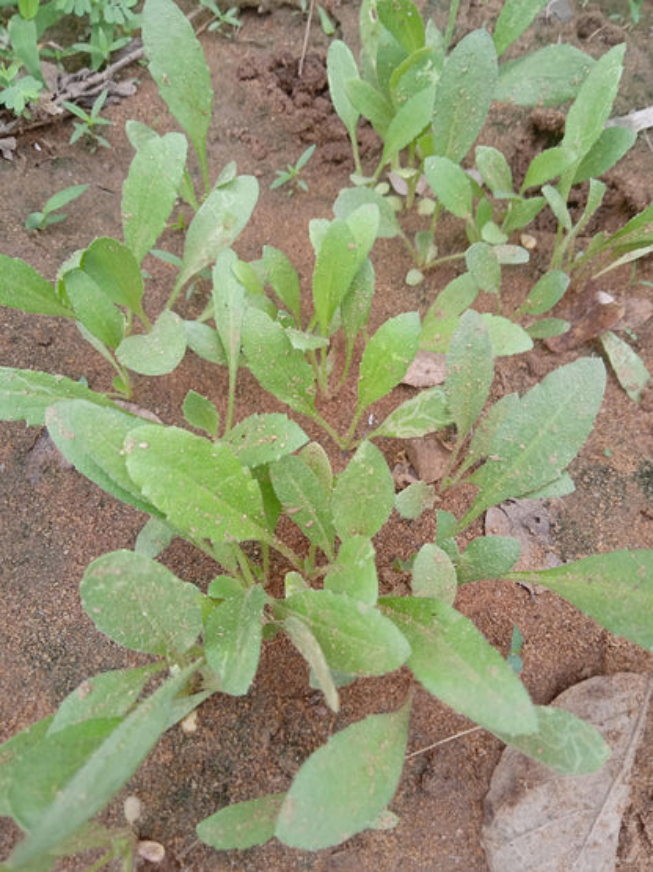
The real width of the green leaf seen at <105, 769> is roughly 2.0 cm.
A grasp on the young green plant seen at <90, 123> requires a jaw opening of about 2.0 cm.
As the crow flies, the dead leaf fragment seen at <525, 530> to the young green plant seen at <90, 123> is 22.8 cm.
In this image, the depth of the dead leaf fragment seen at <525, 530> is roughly 36.4 cm.
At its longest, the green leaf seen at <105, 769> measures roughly 6.5 cm.
